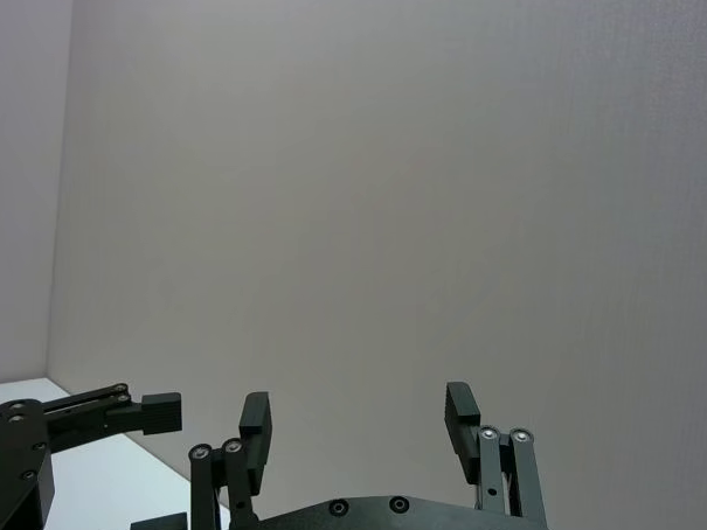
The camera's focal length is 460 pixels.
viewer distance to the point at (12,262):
0.692 m
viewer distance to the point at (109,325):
0.631 m
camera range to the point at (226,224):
0.471 m
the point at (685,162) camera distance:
0.237 m
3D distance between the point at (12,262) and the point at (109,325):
0.213 m
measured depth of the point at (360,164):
0.366 m
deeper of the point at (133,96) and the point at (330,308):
the point at (133,96)
